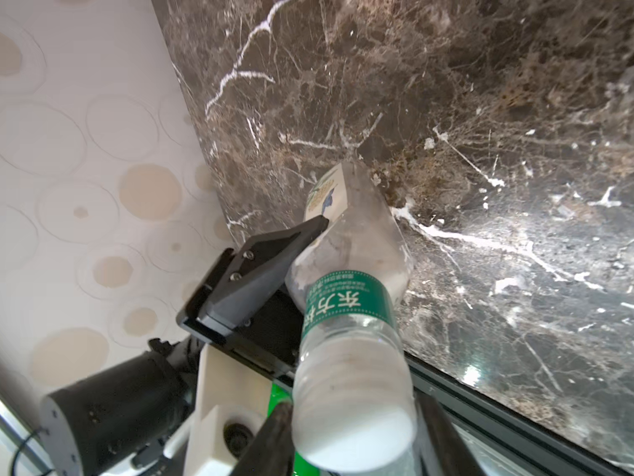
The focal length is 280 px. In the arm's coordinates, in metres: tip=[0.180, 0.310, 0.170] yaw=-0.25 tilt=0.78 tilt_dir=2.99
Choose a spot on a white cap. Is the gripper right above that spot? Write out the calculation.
White cap: pixel (356, 438)
Going straight down, the gripper lands at: (357, 413)
Offset right in the image ≈ 0.008 m
Offset up in the image ≈ 0.003 m
Image right, in the arm's axes = (cos(yaw), sin(yaw)) = (cos(-0.25), sin(-0.25)) = (0.969, -0.247)
Image up, in the arm's axes = (-sin(yaw), cos(yaw)) = (0.247, 0.969)
Move = offset right * image right + offset up * image up = 0.008 * (0.969, -0.247) + 0.003 * (0.247, 0.969) = (0.008, 0.001) m
New position = tip + move = (0.180, 0.310) + (0.008, 0.001) = (0.188, 0.311) m
Length of the move = sqrt(0.008^2 + 0.001^2) = 0.008 m
Lined up (within 0.02 m)? 0.008 < 0.02, so yes
